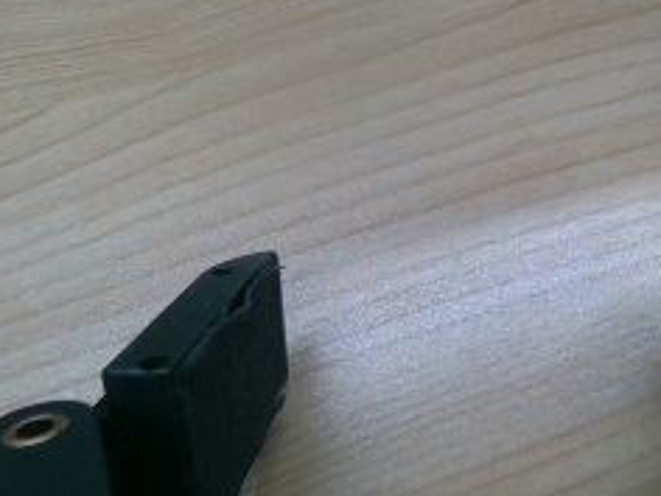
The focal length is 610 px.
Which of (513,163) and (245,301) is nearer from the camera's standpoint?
(245,301)

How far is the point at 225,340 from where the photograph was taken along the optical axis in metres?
0.075

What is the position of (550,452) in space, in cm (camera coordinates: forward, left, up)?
(9.4, -3.6, -3.3)

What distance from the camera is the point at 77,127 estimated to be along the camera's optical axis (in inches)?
5.71

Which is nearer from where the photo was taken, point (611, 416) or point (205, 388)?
point (205, 388)

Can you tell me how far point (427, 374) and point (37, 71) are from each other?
11.7 cm

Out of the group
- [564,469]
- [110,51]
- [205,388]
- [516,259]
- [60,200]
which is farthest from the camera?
[110,51]

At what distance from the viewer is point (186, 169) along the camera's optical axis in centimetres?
13.5

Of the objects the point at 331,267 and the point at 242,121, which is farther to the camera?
the point at 242,121

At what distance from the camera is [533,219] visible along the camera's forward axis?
116mm

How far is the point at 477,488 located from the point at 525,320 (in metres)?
0.031

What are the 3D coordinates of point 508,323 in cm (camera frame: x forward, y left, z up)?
(10.6, -3.2, -1.4)

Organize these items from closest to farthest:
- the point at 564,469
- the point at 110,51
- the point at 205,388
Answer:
the point at 205,388
the point at 564,469
the point at 110,51

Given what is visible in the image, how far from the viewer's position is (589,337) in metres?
0.103

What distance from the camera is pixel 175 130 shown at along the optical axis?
0.141 m

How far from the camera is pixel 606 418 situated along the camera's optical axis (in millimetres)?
95

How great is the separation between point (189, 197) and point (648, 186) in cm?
9.4

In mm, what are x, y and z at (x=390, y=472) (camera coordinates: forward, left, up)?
(97, -10, -36)

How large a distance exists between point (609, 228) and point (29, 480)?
0.331ft

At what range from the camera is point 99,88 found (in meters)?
0.151

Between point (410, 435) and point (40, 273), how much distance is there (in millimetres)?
78

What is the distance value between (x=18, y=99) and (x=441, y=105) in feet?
0.316

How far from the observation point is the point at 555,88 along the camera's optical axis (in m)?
0.132
